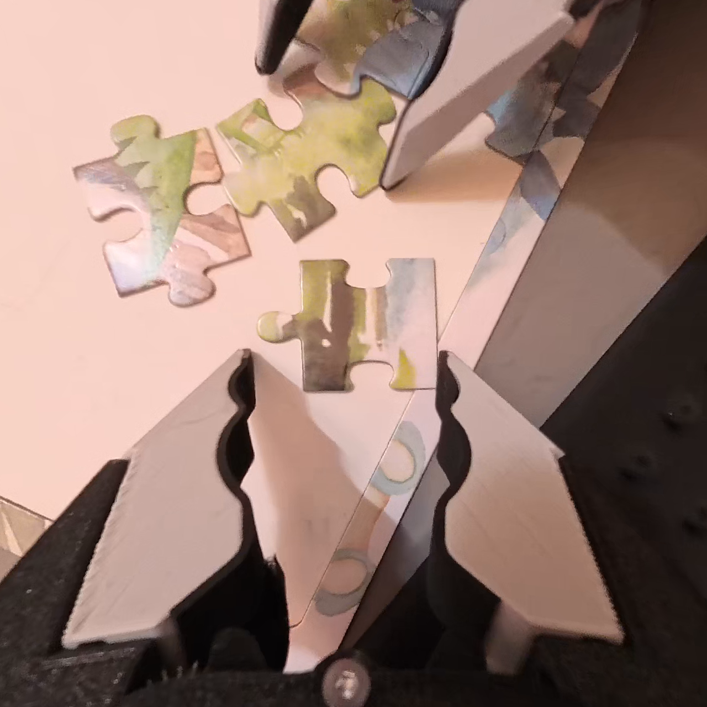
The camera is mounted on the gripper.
From this vantage point, how far off is the point at [528, 257]?
Options: 16.3 cm | 9.2 cm | 29.0 cm | 51.6 cm
-> 16.3 cm
Would you say the point at [603, 575] sits under 4 cm away from the camera?
Options: Yes | No
-> No
how far is the point at [553, 178] from the point at [57, 412] in real life
Options: 19.2 cm | 11.6 cm | 31.5 cm
-> 19.2 cm
The point at [97, 172] — depth?
Options: 3.5 cm | 33.5 cm | 15.8 cm | 7.5 cm
-> 15.8 cm
Depth difference? the point at [446, 325] vs. the point at [559, 497].
Options: 8.1 cm | 14.3 cm
-> 8.1 cm
For this image, determine the depth of the point at [57, 412].
Options: 15.1 cm | 54.5 cm | 103.6 cm | 28.7 cm
-> 15.1 cm
